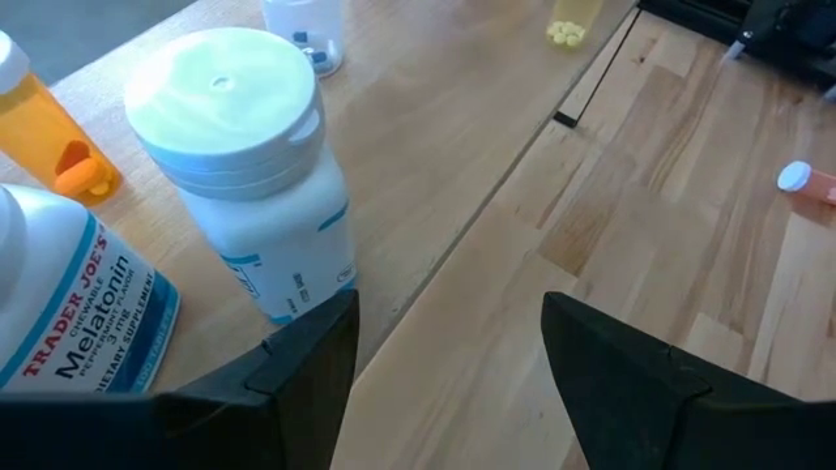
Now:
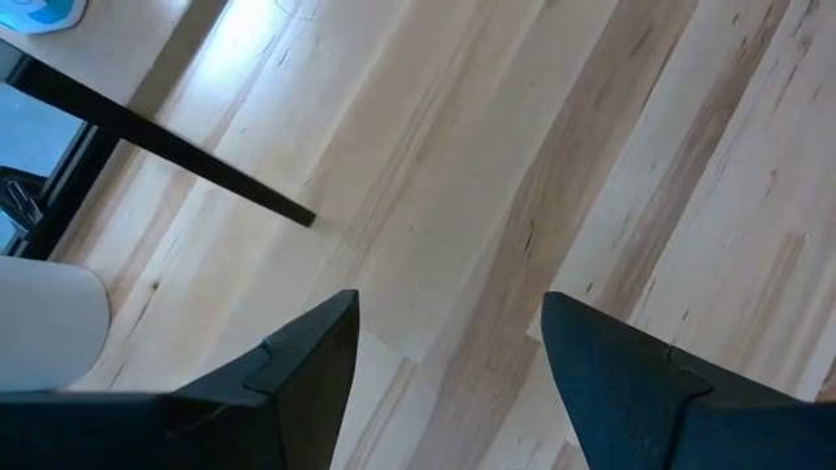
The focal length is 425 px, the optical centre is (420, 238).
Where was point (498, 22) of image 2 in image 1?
[510, 339]
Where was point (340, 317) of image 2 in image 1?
on the gripper
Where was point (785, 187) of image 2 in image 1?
out of view
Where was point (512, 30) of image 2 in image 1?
[524, 351]
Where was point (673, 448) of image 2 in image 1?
on the gripper
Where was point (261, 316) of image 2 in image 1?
out of view
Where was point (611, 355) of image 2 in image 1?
on the gripper
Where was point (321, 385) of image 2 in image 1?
on the gripper
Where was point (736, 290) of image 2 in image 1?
out of view
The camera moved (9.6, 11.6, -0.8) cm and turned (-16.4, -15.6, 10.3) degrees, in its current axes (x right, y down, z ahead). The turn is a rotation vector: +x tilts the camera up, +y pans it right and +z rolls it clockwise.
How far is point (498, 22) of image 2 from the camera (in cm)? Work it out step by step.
Same point in image 1: (510, 339)
Lens distortion: small
Without the rotation = (510, 339) rotated by (16.4, 15.6, -10.3) degrees = (646, 189)
Parallax in y = 189 − 22 = 167 px
Pixels from centre = 189 − 238 = -49 px
Depth = (focal length × move down − pixels from centre × move ahead) ÷ parallax = (425 × 11.6 − (-49) × (-0.8)) ÷ 167 = (4930 − 39.2) ÷ 167 = 4890.8 ÷ 167 = 29.3 cm
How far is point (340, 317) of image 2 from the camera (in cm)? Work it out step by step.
Same point in image 1: it moves with the camera, so can't triangulate
Depth ≈ 8.7 cm
